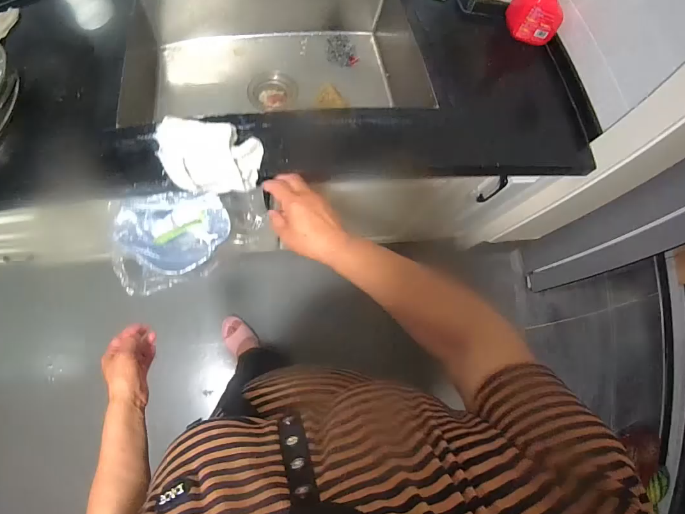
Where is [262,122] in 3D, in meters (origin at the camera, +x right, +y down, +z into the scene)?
(-0.117, -0.206, 0.573)

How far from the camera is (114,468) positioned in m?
0.34

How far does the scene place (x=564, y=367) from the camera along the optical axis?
52.37 inches

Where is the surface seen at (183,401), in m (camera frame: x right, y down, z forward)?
(-0.513, 0.498, 1.193)

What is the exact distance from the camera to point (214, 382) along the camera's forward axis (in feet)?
3.90

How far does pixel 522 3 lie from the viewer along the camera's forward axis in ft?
2.08

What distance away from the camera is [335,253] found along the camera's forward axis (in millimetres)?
438

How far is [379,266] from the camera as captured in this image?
0.43 metres

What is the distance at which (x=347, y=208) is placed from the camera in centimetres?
100.1

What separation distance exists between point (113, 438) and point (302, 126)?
1.672 ft

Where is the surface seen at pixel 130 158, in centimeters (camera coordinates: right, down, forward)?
(-32.1, -15.2, 53.2)

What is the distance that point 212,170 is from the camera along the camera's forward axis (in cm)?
53.7

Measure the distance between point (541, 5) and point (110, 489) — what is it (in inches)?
41.49

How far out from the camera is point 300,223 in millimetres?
446
